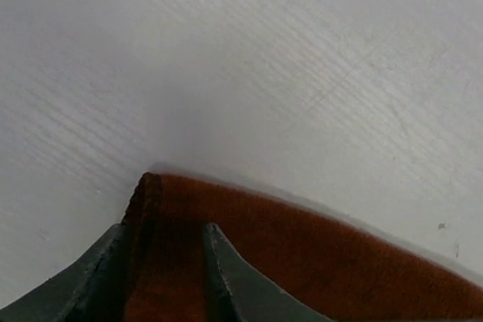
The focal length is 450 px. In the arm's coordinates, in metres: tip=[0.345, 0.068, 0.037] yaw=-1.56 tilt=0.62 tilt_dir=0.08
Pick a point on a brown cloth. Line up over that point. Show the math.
Brown cloth: pixel (357, 278)
Where the gripper would land: (169, 212)
Gap right in the image ~ 0.071 m
Gap up in the image ~ -0.025 m
Image right, in the arm's axes = (cos(yaw), sin(yaw)) = (cos(-1.56), sin(-1.56)) = (0.011, -1.000)
Image up, in the arm's axes = (-sin(yaw), cos(yaw)) = (1.000, 0.011)
Move = gap right * image right + gap up * image up = 0.071 * (0.011, -1.000) + (-0.025) * (1.000, 0.011) = (-0.024, -0.071) m
Goal = tip + move = (0.345, 0.068) + (-0.024, -0.071) = (0.321, -0.003) m
Distance to move = sqrt((-0.024)**2 + (-0.071)**2) = 0.075 m
Already lined up (within 0.02 m)? 0.075 >= 0.02, so no
